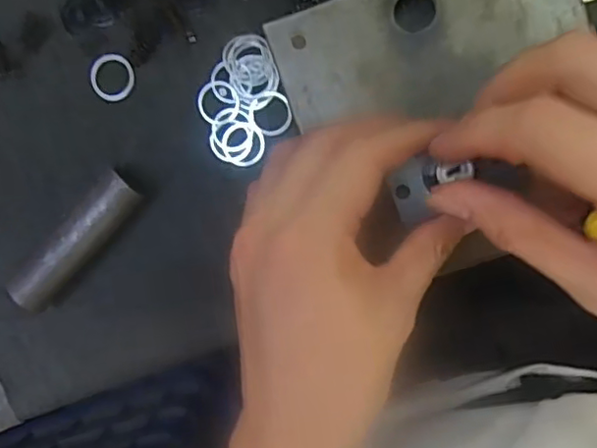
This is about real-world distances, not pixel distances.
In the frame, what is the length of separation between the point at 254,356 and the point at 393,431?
0.644 feet

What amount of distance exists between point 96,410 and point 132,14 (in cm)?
72.9

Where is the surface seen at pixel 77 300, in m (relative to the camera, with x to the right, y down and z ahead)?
(-0.132, 0.045, 0.361)

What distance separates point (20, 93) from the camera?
1.141ft

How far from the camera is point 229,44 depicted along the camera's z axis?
336 mm

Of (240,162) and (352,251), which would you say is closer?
(352,251)

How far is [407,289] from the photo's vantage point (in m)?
0.265

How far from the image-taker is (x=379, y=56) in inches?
12.20

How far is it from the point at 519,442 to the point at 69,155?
1.004 feet

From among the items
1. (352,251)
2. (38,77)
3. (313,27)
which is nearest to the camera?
(352,251)

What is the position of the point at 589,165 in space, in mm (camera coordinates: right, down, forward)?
(92, -19, 201)

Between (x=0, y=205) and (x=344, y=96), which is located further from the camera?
(x=0, y=205)

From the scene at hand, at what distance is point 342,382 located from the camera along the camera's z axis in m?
0.239

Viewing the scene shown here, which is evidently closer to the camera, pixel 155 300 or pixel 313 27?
pixel 313 27

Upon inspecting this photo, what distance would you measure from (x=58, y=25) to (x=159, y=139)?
0.088 metres

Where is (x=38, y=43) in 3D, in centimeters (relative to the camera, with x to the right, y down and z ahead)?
(-14.9, -10.3, 34.6)

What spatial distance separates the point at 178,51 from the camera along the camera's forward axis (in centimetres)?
33.8

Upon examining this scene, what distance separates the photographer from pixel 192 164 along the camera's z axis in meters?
0.341

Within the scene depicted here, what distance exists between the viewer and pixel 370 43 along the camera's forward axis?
1.018ft

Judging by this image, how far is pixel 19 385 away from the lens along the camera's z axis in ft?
1.188

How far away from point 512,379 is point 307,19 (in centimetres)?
28.6

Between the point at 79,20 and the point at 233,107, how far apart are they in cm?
10.2

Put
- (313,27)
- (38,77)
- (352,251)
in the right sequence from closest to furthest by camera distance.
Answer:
(352,251)
(313,27)
(38,77)
